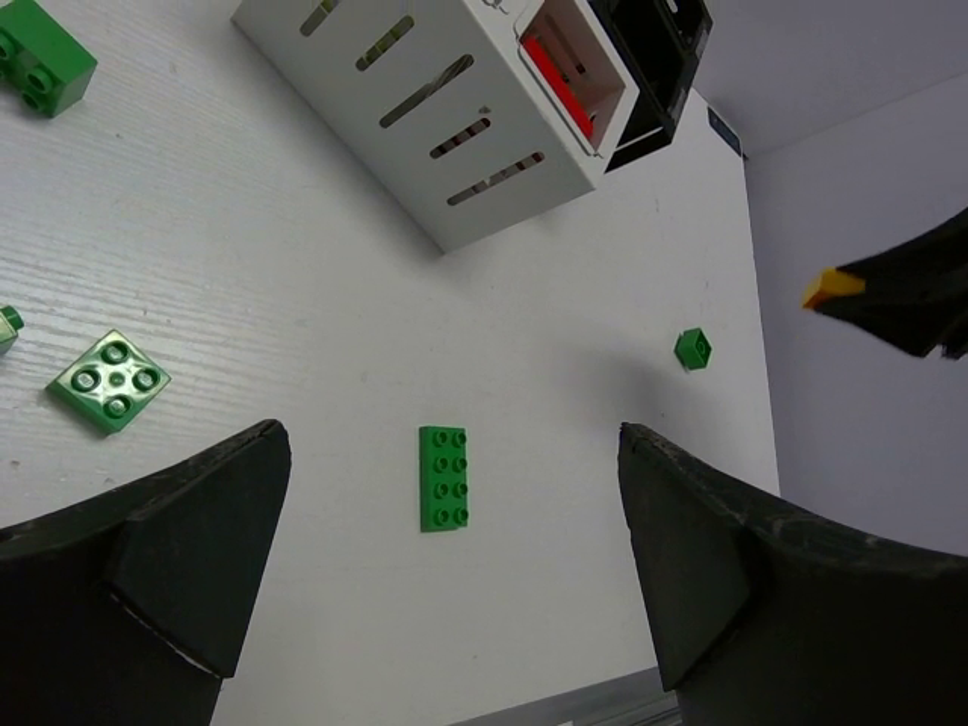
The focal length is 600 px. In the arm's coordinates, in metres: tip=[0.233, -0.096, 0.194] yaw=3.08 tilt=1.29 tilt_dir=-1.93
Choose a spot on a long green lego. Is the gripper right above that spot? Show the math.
Long green lego: pixel (442, 445)
Spot straight below the gripper: (179, 482)
Offset right in the image ≈ 0.150 m
Offset up in the image ≈ 0.032 m
Image right, in the arm's axes = (cos(yaw), sin(yaw)) = (cos(3.08), sin(3.08)) = (-0.998, 0.062)
Image up, in the arm's axes = (-sin(yaw), cos(yaw)) = (-0.062, -0.998)
Move = offset right · image right + offset up · image up = 0.150 · (-0.998, 0.062) + 0.032 · (-0.062, -0.998) = (-0.152, -0.023) m
New position = tip + move = (0.233, -0.096) + (-0.152, -0.023) = (0.081, -0.119) m
Length of the move = √((-0.152)² + (-0.023)²) = 0.154 m
Lined up (within 0.02 m)? 0.154 ≥ 0.02, so no
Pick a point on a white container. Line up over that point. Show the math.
White container: pixel (431, 89)
Spot straight below the gripper: (179, 482)
Offset right in the image ≈ 0.069 m
Offset up in the image ≈ 0.206 m
Image right, in the arm's axes = (cos(yaw), sin(yaw)) = (cos(3.08), sin(3.08)) = (-0.998, 0.062)
Image up, in the arm's axes = (-sin(yaw), cos(yaw)) = (-0.062, -0.998)
Move = offset right · image right + offset up · image up = 0.069 · (-0.998, 0.062) + 0.206 · (-0.062, -0.998) = (-0.082, -0.201) m
New position = tip + move = (0.233, -0.096) + (-0.082, -0.201) = (0.151, -0.297) m
Length of the move = √((-0.082)² + (-0.201)²) = 0.217 m
Lined up before moving (within 0.02 m)? 0.217 ≥ 0.02, so no
